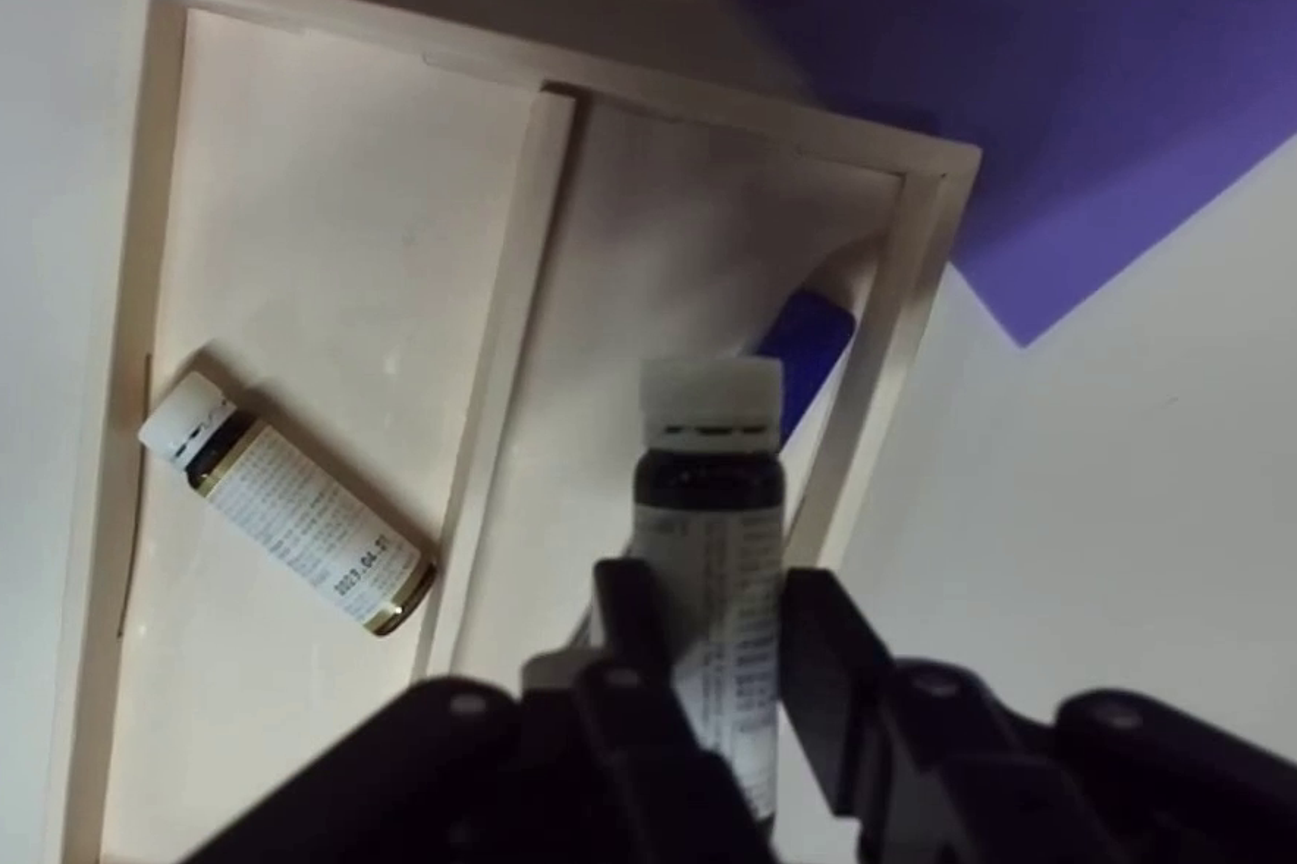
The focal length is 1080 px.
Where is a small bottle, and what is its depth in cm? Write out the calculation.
Pixel: (289, 506)
Edge pixels: (161, 400), (414, 608)
Span in pixels = sqrt((414 - 161)**2 + (608 - 400)**2) = 328 px
Actual span ~ 7.8 cm
Distance = focal length * actual span / span in pixels = 1080 * 7.8 / 328 = 25.7 cm
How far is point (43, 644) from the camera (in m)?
0.29
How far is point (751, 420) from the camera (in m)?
0.17
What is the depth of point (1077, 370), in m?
0.27
